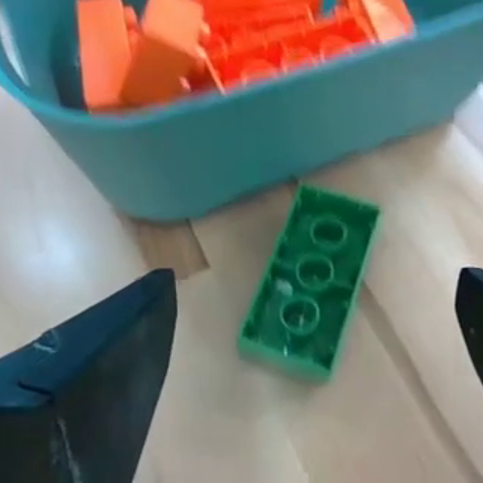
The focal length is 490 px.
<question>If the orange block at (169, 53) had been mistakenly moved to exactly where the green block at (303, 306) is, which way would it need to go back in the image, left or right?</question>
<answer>left</answer>
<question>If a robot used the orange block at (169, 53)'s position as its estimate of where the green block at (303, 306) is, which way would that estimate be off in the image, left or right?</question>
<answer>left</answer>
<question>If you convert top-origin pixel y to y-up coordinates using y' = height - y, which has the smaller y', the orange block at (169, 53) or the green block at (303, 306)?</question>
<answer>the green block</answer>
